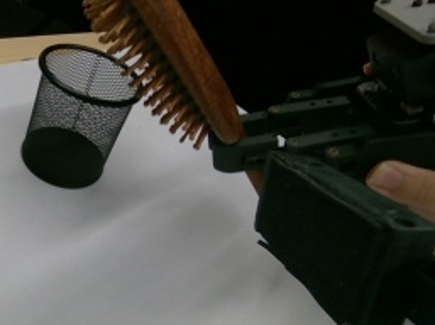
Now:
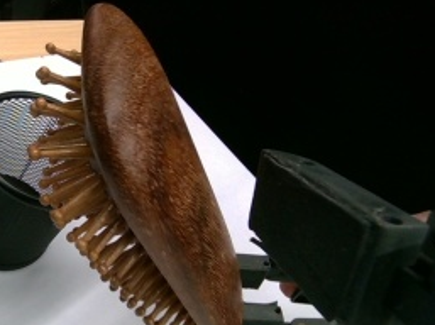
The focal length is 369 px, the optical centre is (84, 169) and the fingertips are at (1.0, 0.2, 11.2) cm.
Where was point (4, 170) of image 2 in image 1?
[58, 122]
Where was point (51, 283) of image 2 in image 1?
[111, 197]
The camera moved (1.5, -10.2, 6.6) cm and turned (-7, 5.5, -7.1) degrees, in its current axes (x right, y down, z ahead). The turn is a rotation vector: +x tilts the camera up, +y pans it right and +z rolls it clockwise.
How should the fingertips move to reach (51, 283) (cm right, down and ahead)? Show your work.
In image 1: (111, 197)
Lens distortion: small
Corrected for the turn = (111, 197) rotated by (7, -5.5, 7.1) degrees = (75, 153)
Disparity in y = 153 - 283 = -130 px
Pixels from centre = 153 - 169 = -16 px
Depth = (focal length * move down - pixels from centre * move ahead) / disparity = (369 * (-10.2) - (-16) * 6.6) / (-130) = (-3763.8 - (-105.6)) / (-130) = -3658.2 / (-130) = 28.1 cm
Right of the camera = (x - centre x) * depth / focal length = (51 - 84) * 28.1 / 369 = -2.5 cm
Down from the camera = (y - centre y) * depth / focal length = (283 - 169) * 28.1 / 369 = 8.7 cm
Offset = (right, down, depth) - fingertips = (-2.5, 8.7, 28.1) - (1.0, 0.2, 11.2) = (-3.5, 8.5, 16.9) cm
Between the fingers? no
